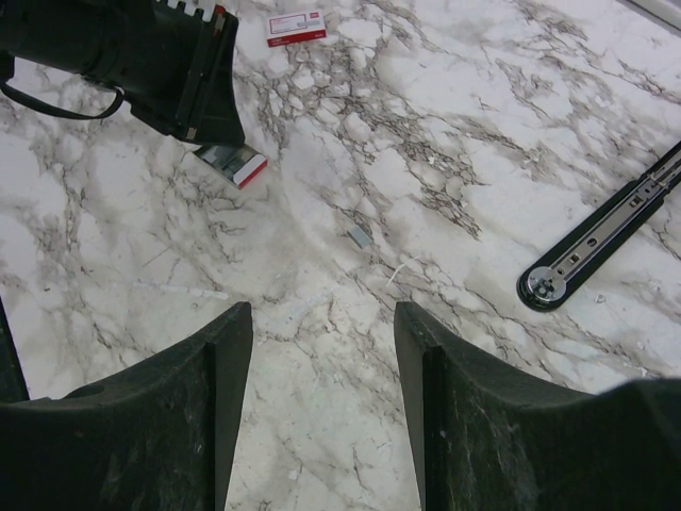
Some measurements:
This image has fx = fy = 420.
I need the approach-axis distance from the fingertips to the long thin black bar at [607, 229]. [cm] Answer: 13.7cm
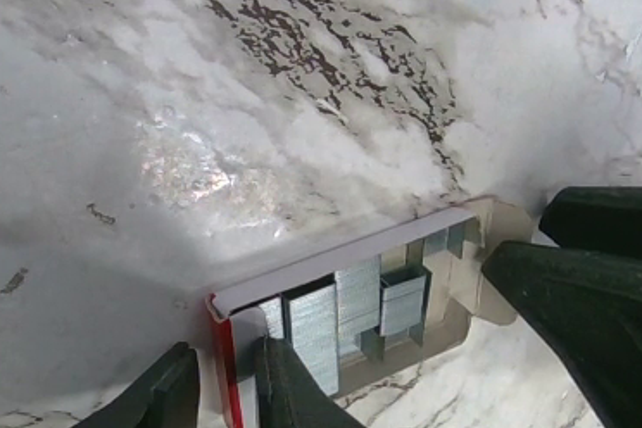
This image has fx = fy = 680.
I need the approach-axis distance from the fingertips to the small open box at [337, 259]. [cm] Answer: 1.7cm
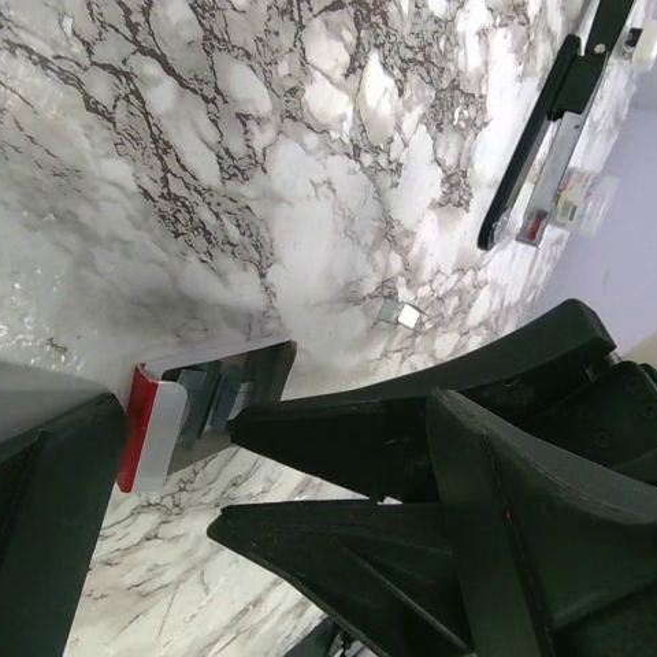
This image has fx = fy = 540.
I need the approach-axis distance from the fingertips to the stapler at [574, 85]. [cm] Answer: 28.3cm
